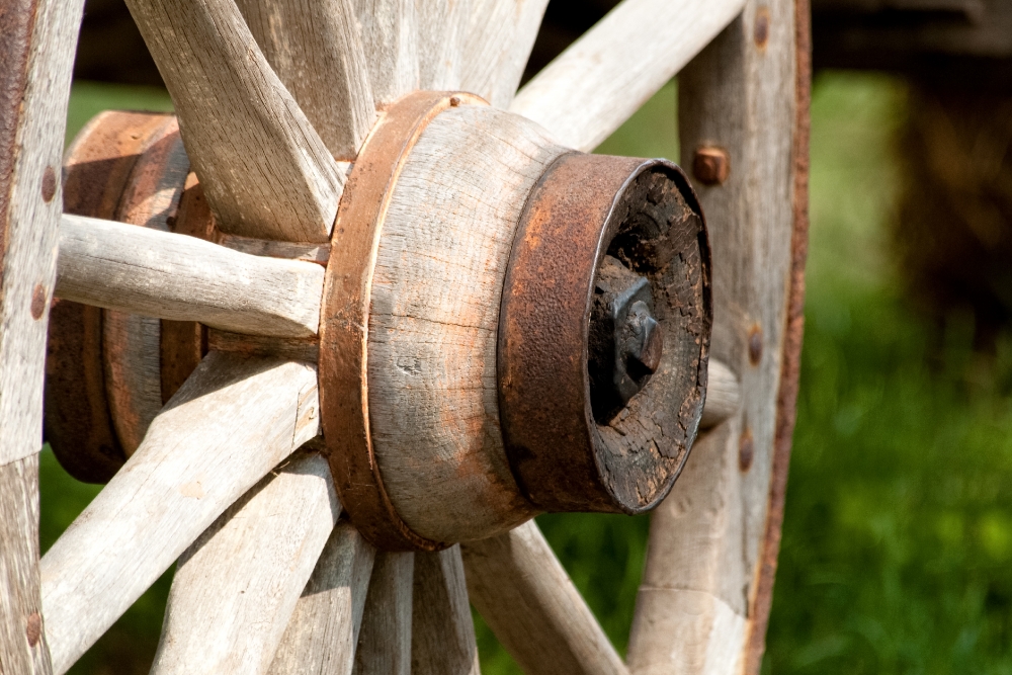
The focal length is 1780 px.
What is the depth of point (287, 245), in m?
0.955
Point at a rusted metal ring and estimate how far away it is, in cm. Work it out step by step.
Pixel: (356, 318)
Opposite edges: (352, 520), (389, 107)
Apparent span = √((389 − 352)² + (520 − 107)²) = 415 px
Real span ≈ 22.3 cm
Depth = focal length × real span ÷ apparent span = 1780 × 22.3 ÷ 415 = 95.6 cm
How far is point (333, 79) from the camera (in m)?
0.975
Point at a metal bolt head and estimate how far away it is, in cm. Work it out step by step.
Pixel: (620, 339)
Opposite edges: (610, 418), (624, 266)
Apparent span = √((624 − 610)² + (418 − 266)²) = 153 px
Real span ≈ 8.6 cm
Depth = focal length × real span ÷ apparent span = 1780 × 8.6 ÷ 153 = 100.1 cm
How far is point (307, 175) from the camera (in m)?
0.937
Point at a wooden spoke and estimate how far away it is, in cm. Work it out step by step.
Pixel: (185, 279)
Opposite edges: (60, 253), (319, 306)
Apparent span = √((319 − 60)² + (306 − 253)²) = 264 px
Real span ≈ 13.3 cm
Depth = focal length × real span ÷ apparent span = 1780 × 13.3 ÷ 264 = 89.7 cm
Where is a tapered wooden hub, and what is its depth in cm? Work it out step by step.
Pixel: (436, 325)
Opposite edges: (62, 305), (704, 335)
Apparent span = √((704 − 62)² + (335 − 305)²) = 643 px
Real span ≈ 35.1 cm
Depth = focal length × real span ÷ apparent span = 1780 × 35.1 ÷ 643 = 97.2 cm
